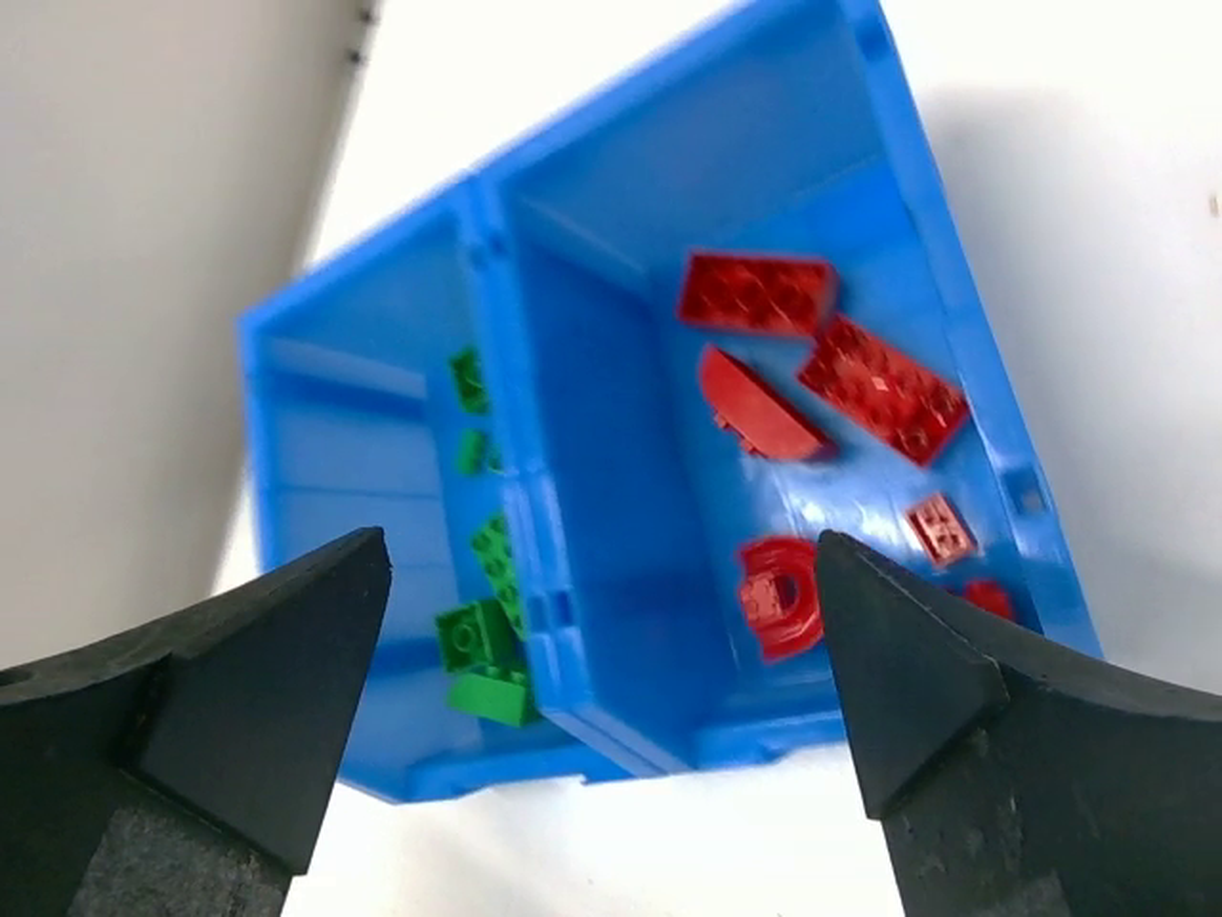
Input: If I want a cropped picture showing the green bricks near (x=487, y=650) without the red bricks near (x=879, y=383), should I cut from the right or left side?
Output: Right.
Input: Which direction, left or right, in the image should the red bricks near (x=879, y=383) be carried to place it onto the green bricks near (x=487, y=650)?
Output: Left.
